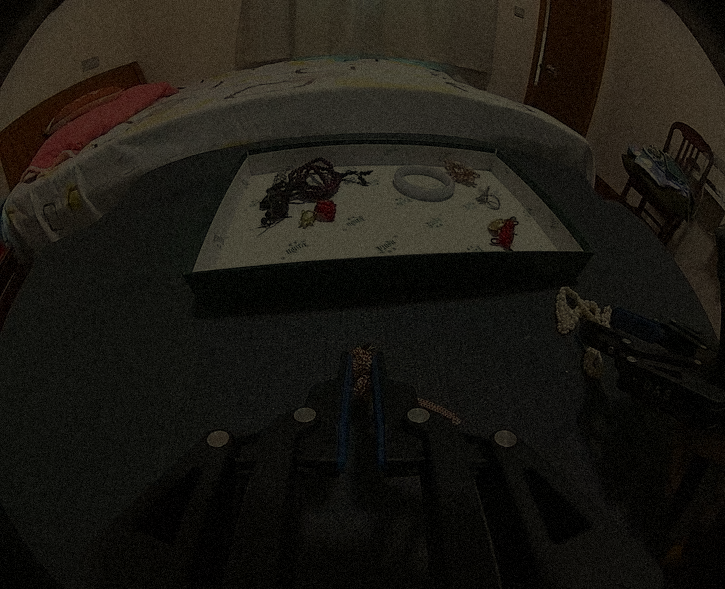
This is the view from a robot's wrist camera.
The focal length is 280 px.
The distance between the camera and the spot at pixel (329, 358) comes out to 16.0 cm.
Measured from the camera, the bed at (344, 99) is 41.5 cm away.
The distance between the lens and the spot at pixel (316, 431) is 7.2 cm.
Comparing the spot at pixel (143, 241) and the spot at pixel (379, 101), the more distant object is the spot at pixel (379, 101).
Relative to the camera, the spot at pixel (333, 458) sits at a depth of 6.1 cm.
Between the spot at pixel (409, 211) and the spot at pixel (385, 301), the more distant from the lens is the spot at pixel (409, 211).
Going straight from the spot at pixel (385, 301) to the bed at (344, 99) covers 42.2 cm.
